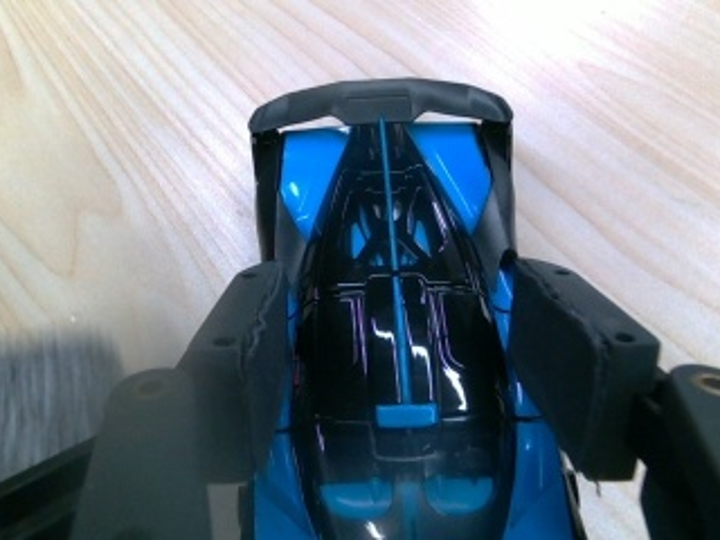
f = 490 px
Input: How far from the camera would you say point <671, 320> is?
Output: 13.4 cm
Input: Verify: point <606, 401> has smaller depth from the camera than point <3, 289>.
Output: yes
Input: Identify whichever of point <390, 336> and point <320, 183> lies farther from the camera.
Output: point <320, 183>
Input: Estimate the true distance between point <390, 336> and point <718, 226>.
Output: 12.2 cm
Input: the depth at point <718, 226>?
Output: 14.7 cm
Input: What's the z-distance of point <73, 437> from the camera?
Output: 12.3 cm
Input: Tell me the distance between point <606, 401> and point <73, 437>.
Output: 12.3 cm
